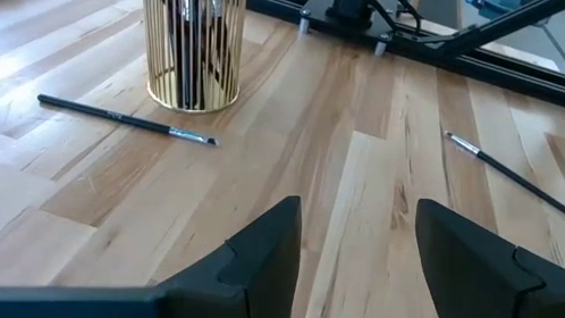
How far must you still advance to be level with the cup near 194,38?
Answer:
About 201 millimeters, forward only.
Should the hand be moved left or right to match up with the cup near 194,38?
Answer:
Pretty sure it's left.
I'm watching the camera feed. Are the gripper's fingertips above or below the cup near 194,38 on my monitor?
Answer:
The gripper's fingertips appear below the cup near 194,38 in the photo.
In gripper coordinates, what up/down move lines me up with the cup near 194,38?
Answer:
Move the gripper 42 millimeters up.
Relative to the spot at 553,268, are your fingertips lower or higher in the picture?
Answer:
The fingertips are higher in the picture.
